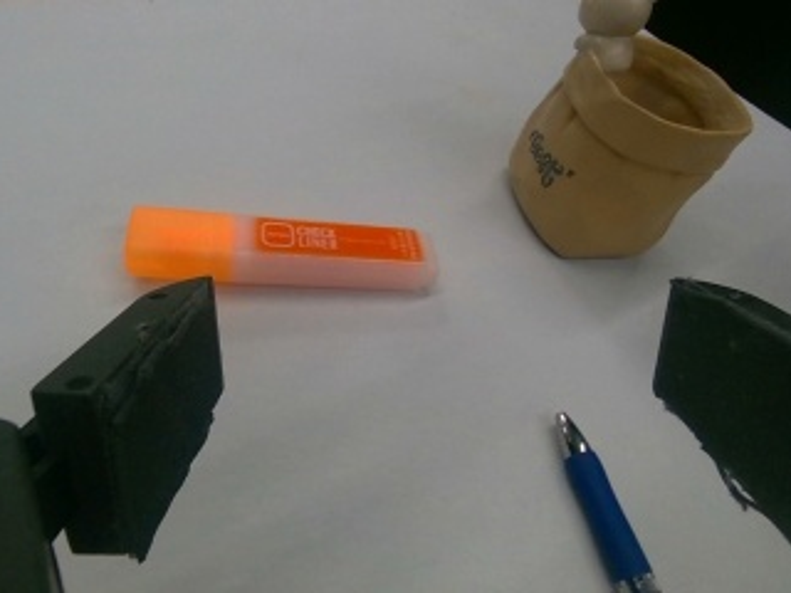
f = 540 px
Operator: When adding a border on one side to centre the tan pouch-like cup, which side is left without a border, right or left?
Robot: left
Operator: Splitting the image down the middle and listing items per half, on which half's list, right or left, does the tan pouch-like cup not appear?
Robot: left
